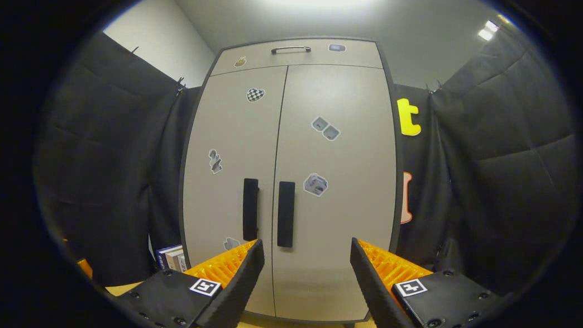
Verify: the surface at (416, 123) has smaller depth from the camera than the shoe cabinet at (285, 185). No.
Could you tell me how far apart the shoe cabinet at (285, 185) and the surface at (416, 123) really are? 1024 mm.
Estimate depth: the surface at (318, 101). 384 mm.
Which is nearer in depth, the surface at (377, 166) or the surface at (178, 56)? The surface at (377, 166).
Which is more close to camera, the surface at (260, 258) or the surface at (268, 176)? The surface at (260, 258).
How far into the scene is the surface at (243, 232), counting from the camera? 355 mm.
